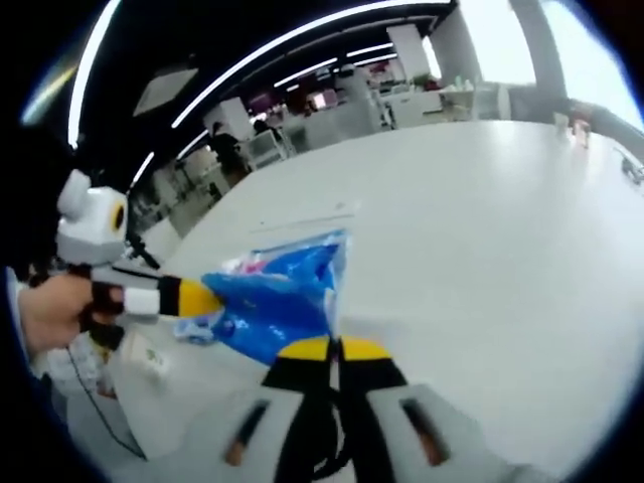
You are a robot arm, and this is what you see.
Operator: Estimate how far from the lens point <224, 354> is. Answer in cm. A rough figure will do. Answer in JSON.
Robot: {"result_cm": 23}
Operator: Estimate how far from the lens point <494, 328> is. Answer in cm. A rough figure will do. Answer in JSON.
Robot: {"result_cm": 14}
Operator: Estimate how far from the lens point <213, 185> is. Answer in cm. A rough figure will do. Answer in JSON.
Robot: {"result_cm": 401}
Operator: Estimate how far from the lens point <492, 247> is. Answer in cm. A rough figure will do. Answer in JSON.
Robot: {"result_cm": 21}
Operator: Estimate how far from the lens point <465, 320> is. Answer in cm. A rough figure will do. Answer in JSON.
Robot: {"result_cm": 17}
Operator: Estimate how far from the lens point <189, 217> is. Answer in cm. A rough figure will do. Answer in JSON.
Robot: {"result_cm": 426}
